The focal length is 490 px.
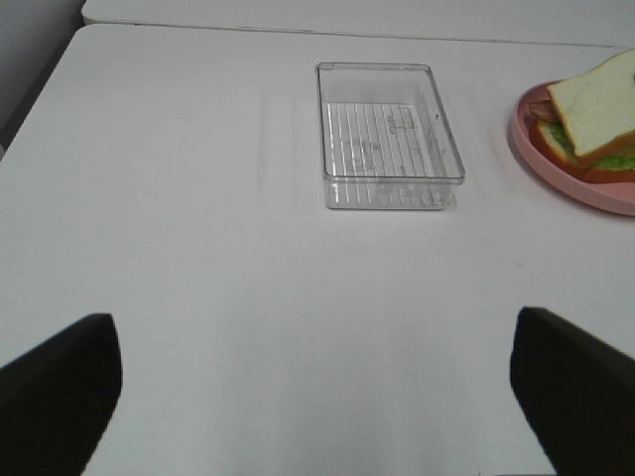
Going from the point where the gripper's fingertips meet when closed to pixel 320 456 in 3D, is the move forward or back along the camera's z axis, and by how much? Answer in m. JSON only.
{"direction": "forward", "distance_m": 0.207}

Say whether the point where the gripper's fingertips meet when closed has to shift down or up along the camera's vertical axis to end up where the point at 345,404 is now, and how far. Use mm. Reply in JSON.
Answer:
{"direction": "down", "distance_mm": 103}

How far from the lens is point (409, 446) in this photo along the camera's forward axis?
0.335 m

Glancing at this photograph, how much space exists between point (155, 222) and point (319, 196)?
0.158 meters

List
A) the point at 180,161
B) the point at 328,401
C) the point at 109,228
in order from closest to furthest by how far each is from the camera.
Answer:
the point at 328,401 → the point at 109,228 → the point at 180,161

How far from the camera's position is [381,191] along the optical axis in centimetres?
46.5

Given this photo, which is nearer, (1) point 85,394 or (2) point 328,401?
(1) point 85,394

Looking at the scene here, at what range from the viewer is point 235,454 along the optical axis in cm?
32.6

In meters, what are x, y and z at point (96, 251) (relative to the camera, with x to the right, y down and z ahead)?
(-0.190, 0.030, 0.429)

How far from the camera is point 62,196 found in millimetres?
468

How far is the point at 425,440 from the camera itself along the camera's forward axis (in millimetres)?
338

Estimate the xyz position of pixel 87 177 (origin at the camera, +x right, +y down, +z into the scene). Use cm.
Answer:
(-22.4, -3.9, 48.6)

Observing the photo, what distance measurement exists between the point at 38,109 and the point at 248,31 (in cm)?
29.1

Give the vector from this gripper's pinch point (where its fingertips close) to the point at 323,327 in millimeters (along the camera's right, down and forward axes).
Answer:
(7, 57, 270)

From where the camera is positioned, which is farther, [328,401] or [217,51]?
[217,51]

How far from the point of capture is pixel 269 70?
626 millimetres

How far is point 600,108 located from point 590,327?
24.5 cm

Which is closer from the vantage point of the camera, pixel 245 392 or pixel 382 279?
pixel 245 392

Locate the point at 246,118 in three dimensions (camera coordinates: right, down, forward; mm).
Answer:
(-79, -112, 561)

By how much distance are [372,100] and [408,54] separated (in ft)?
0.411

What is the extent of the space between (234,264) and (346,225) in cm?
11.2

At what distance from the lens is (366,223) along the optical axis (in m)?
0.467

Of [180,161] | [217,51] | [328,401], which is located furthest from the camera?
[217,51]

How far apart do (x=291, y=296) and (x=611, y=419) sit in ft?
1.090

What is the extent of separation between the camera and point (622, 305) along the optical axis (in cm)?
42.1

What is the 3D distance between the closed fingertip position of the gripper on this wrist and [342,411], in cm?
25.2

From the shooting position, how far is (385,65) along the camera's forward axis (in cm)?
56.7
